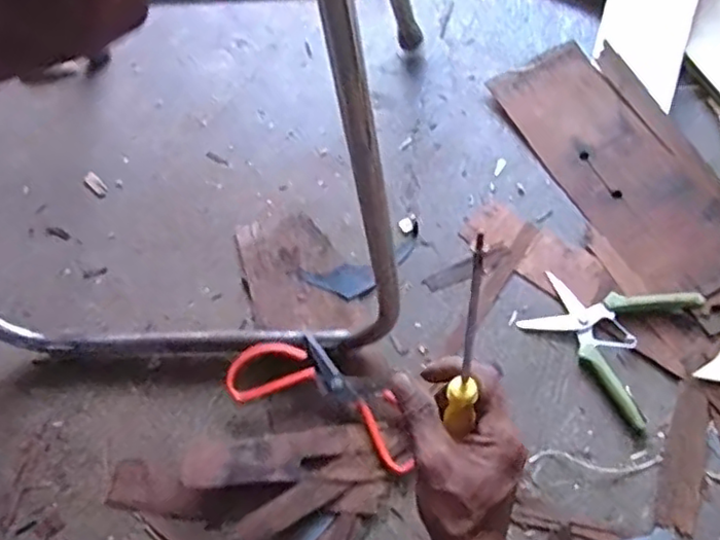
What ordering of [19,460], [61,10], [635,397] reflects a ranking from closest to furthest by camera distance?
[61,10] → [635,397] → [19,460]

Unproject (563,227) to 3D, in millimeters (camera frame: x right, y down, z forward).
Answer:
(225, -47, 700)

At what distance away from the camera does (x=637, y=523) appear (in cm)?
54.0

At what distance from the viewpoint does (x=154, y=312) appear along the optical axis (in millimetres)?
726

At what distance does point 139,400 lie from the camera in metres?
0.678

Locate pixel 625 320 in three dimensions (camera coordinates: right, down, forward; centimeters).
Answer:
(27.0, 5.0, 62.7)

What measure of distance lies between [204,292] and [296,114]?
0.257 m

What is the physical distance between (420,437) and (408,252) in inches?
13.39

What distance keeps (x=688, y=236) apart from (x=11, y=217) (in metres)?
0.762

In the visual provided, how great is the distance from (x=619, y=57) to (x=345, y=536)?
0.636m

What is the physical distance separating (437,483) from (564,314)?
1.024ft

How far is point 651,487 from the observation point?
55.3 cm

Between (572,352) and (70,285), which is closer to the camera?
(572,352)

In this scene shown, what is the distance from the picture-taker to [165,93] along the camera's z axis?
2.879ft

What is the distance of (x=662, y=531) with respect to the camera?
1.745 ft

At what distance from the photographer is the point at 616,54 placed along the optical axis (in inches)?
30.86

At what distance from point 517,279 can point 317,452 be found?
0.273 m

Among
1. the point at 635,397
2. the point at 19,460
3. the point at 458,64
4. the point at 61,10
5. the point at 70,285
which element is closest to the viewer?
the point at 61,10

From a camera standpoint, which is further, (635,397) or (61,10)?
(635,397)

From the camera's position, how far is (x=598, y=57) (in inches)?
31.12

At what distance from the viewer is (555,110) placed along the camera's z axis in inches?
30.35

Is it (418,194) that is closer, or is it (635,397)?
(635,397)

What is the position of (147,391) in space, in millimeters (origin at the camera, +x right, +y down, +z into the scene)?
(-211, 125, 680)
